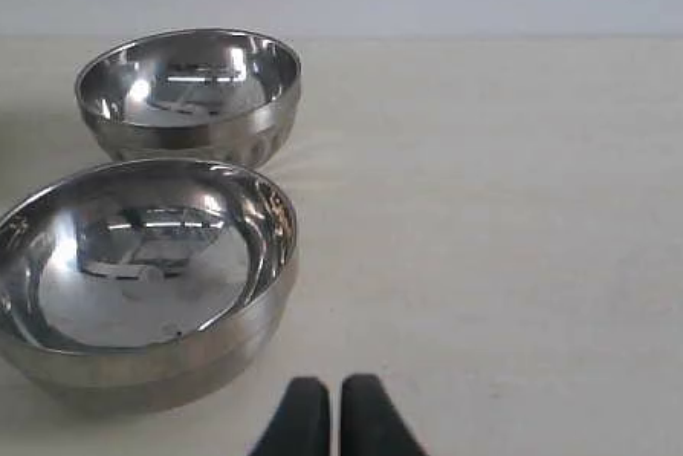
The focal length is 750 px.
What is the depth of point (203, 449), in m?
0.317
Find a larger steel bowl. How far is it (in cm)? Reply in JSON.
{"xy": [133, 277], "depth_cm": 38.8}
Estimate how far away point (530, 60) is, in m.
0.626
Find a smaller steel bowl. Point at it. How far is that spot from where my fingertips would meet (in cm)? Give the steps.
Where the fingertips would meet: at (336, 427), depth ≈ 12.0 cm
Smaller steel bowl: at (191, 92), depth ≈ 49.3 cm
Ahead = object depth − fingertip depth = 49.3 − 12.0 = 37.3 cm
Right of the fingertips ≈ -9.7 cm
Down from the fingertips ≈ -12.0 cm
Straight-line distance = √(ahead² + right² + down²) = √(37.3² + (-9.7)² + (-12.0)²) = 40.4 cm
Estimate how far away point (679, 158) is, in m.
0.496
